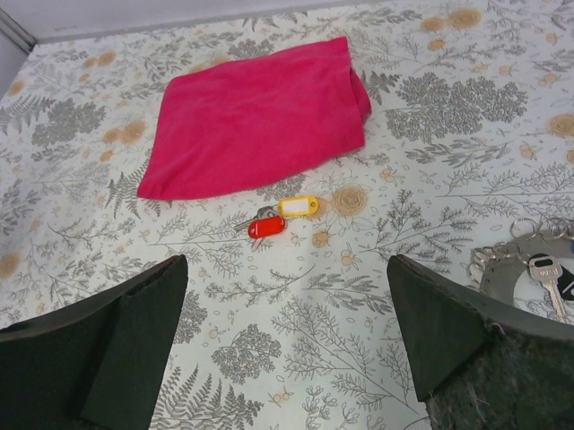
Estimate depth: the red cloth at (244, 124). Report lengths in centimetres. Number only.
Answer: 46.4
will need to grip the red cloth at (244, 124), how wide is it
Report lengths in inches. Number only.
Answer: 11.8
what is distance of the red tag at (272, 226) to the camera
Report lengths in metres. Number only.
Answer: 0.401
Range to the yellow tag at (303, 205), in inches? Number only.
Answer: 16.0
